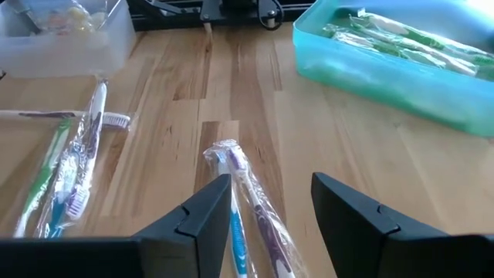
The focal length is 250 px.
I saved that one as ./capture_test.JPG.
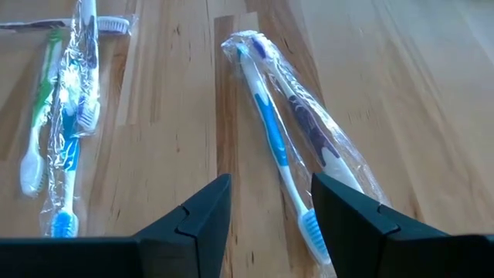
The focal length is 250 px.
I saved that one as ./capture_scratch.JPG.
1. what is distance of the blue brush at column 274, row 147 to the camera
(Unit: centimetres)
Approx. 18 cm.
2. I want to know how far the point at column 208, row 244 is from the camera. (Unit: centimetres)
Approx. 7 cm.
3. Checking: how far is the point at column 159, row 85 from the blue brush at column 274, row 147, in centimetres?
Approx. 12 cm.
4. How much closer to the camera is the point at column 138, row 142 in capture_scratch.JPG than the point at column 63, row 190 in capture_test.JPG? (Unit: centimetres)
3 cm.
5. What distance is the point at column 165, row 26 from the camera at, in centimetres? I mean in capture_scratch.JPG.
Approx. 26 cm.
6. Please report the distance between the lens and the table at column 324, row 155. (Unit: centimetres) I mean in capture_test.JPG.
Approx. 26 cm.
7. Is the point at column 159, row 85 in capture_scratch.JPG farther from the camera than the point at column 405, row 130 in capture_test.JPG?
Nope.
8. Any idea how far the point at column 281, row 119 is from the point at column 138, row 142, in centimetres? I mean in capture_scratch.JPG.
Approx. 12 cm.
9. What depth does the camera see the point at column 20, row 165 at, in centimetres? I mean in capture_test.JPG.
Approx. 27 cm.
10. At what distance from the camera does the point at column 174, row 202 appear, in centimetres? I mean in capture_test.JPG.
Approx. 24 cm.
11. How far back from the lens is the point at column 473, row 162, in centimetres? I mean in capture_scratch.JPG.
Approx. 17 cm.
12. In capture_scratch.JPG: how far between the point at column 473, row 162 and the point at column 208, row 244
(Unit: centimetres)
Approx. 19 cm.
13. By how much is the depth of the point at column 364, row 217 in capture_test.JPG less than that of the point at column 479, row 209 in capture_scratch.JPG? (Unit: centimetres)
9 cm.
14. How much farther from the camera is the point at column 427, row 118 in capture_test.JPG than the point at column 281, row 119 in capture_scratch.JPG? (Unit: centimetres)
9 cm.
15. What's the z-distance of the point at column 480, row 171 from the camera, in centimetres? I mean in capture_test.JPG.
Approx. 24 cm.
